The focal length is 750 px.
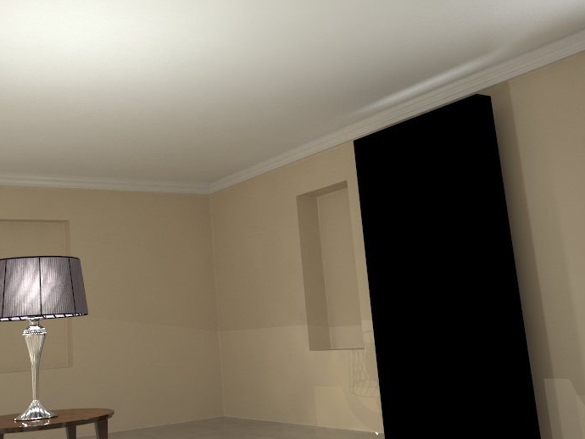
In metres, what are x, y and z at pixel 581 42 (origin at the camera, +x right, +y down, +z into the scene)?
(1.65, -1.02, 4.37)

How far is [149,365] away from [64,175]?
1.98 meters

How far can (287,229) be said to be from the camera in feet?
22.1

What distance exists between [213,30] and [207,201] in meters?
4.08

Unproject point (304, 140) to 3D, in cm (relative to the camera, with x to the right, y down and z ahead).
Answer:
(10, -68, 639)

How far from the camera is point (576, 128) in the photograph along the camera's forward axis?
445 centimetres

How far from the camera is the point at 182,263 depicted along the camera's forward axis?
24.8ft

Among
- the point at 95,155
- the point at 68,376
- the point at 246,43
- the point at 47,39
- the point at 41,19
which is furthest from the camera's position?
the point at 68,376

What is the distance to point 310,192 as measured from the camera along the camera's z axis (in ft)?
21.5

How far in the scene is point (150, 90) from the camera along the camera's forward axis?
4.73 metres

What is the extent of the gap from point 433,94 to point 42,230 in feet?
12.5

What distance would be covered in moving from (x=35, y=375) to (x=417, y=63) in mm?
2896

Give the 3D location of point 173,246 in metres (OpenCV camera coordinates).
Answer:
(-1.20, 0.27, 7.52)

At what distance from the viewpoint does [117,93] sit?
15.5 feet

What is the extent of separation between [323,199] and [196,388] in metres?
2.32

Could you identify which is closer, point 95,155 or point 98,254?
point 95,155

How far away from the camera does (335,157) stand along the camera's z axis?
621cm

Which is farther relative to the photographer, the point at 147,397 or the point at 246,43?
the point at 147,397

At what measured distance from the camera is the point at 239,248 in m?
7.39

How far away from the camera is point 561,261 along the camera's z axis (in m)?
4.53

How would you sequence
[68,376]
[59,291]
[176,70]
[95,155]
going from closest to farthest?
1. [59,291]
2. [176,70]
3. [95,155]
4. [68,376]

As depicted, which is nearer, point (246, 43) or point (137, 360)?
point (246, 43)

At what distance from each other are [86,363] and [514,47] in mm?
4574
